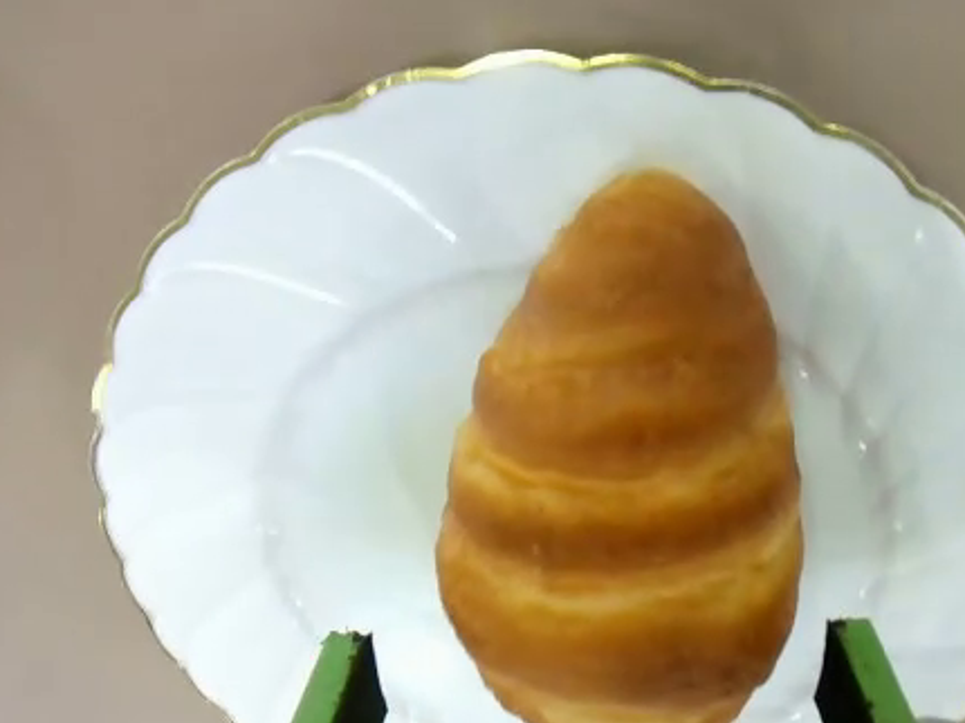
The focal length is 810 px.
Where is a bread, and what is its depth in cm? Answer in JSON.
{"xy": [622, 477], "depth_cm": 12.2}
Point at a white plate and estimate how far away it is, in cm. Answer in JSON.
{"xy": [247, 454], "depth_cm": 16.7}
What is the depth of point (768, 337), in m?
0.13
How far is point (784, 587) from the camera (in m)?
0.13
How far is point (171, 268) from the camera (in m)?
0.14
